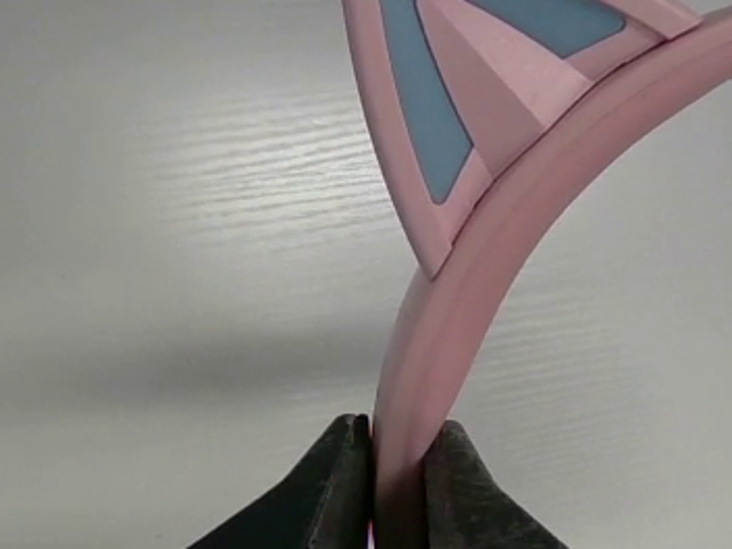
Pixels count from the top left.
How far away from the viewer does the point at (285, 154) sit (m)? 0.324m
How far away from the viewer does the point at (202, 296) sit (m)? 0.312m
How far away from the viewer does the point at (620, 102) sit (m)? 0.118m
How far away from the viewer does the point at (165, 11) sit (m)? 0.318m
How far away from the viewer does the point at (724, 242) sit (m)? 0.366m
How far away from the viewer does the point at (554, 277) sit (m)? 0.345m
